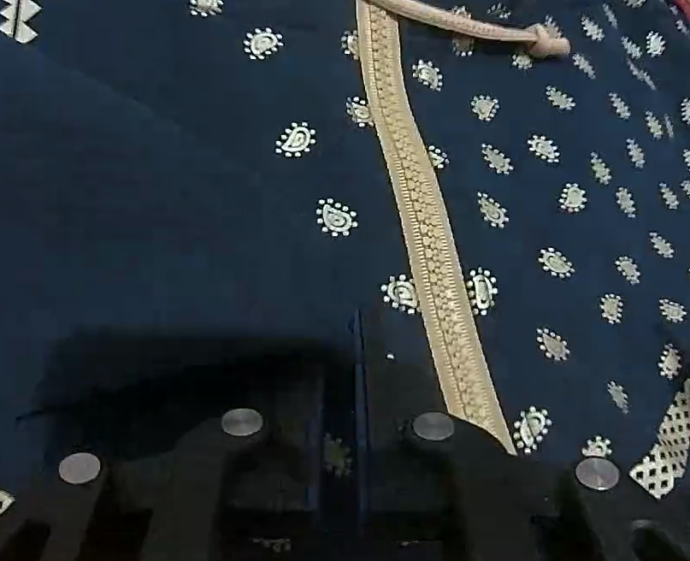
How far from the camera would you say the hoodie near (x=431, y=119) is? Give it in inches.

5.7 inches

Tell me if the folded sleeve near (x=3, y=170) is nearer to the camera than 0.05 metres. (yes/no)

no

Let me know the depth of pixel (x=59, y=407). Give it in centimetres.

9.9 centimetres

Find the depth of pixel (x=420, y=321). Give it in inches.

5.1 inches

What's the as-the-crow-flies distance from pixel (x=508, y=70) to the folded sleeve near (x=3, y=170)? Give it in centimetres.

15.4 centimetres

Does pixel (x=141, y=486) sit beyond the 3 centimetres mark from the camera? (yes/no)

yes

